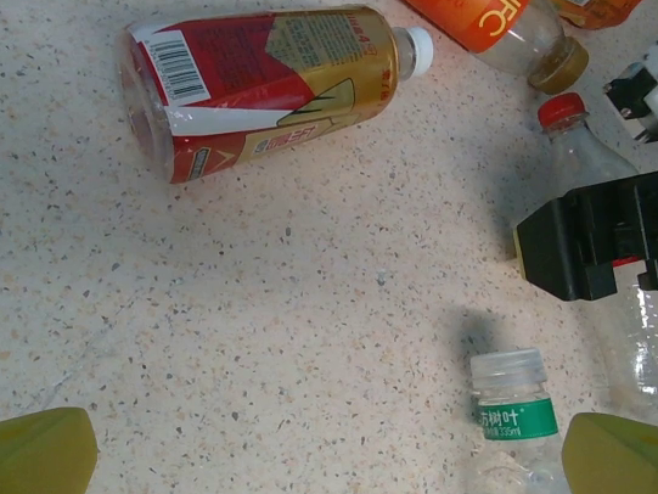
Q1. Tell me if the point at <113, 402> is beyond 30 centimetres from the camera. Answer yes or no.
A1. No.

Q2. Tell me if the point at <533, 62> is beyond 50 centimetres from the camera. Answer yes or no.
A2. No.

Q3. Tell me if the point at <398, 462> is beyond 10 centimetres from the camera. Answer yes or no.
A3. Yes.

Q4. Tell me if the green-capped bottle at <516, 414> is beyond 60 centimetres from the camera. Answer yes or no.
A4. No.

